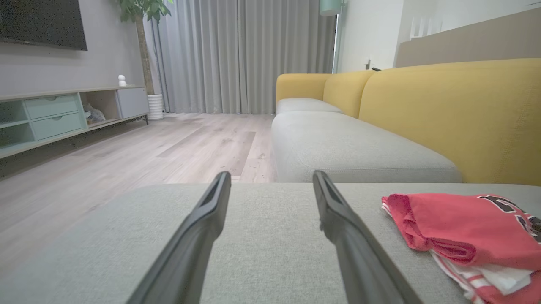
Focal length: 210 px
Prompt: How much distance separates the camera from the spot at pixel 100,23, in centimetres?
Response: 220.3 centimetres

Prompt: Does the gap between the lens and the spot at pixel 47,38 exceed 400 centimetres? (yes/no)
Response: no

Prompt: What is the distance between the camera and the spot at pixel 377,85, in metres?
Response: 1.323 metres

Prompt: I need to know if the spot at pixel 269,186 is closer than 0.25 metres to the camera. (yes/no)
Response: no

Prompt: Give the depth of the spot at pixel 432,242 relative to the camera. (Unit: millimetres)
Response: 236 millimetres

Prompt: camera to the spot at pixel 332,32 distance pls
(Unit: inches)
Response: 126.9 inches

